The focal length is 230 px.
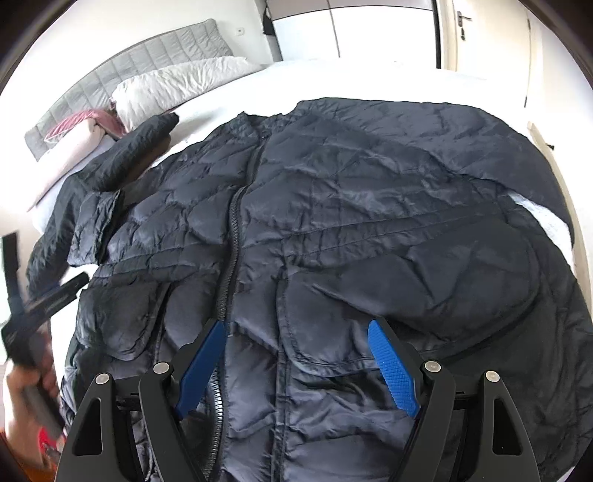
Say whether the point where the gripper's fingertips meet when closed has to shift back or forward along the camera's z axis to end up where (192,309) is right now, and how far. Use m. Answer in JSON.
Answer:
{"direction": "forward", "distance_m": 0.034}

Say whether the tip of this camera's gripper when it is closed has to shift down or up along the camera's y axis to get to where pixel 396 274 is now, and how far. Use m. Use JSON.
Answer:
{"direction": "up", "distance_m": 0.028}

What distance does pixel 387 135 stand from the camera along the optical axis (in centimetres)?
23.1

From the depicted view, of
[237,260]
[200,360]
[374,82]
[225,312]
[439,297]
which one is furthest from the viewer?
[374,82]

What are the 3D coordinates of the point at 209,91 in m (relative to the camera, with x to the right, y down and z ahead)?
(-0.524, -1.005, 1.022)

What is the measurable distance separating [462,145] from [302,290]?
0.278 m

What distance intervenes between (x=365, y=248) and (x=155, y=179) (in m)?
0.373

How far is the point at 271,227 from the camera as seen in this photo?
20.5 centimetres

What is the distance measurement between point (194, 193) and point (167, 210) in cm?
4.2

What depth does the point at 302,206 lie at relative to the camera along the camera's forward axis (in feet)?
0.682

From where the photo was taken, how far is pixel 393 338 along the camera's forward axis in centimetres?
8.7

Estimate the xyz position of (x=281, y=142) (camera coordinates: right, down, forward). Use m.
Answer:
(-0.020, -0.146, 0.260)

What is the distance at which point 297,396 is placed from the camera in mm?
116

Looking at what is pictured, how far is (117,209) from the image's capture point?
0.932ft

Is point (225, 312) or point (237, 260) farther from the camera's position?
point (237, 260)

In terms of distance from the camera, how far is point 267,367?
0.437 feet

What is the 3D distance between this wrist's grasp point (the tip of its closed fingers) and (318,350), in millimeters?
20

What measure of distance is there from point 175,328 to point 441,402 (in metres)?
0.174

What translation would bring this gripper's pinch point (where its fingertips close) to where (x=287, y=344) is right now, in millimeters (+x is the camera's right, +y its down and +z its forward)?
(-7, 16, 6)

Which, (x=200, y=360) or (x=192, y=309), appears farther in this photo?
(x=192, y=309)

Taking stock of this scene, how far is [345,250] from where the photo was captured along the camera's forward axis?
0.175 meters

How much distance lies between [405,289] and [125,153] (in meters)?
0.657

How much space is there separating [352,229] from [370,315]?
0.278 feet

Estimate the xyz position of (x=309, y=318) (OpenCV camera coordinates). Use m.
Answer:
(0.007, 0.036, 0.135)

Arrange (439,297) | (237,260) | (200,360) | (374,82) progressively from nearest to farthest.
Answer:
1. (200,360)
2. (439,297)
3. (237,260)
4. (374,82)

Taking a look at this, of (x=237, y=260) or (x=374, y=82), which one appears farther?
(x=374, y=82)

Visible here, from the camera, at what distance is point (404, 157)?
20.2 cm
